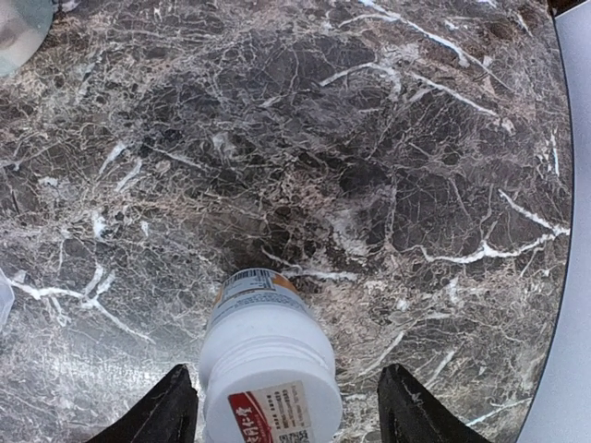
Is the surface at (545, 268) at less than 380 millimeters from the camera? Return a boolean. True
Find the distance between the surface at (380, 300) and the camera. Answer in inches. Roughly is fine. 8 inches
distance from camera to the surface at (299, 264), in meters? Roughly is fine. 0.18 meters
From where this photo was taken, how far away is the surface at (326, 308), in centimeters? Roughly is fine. 19 centimeters
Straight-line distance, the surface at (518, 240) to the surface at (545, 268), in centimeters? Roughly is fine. 5 centimeters
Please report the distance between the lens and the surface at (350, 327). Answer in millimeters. 190 millimeters
